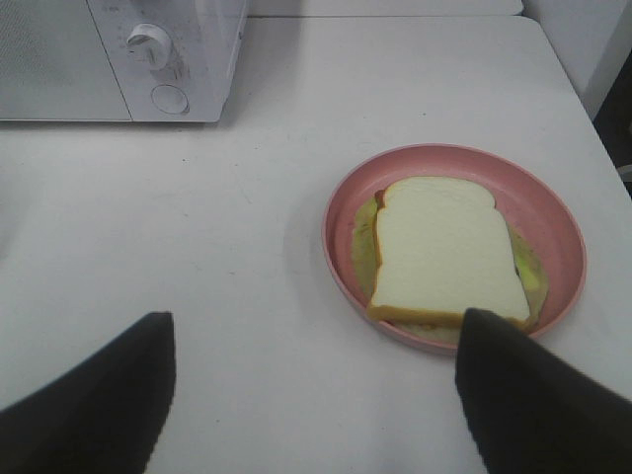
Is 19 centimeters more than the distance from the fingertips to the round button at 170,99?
No.

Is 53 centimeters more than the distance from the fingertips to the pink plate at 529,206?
Yes.

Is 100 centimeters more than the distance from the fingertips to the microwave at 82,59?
Yes.

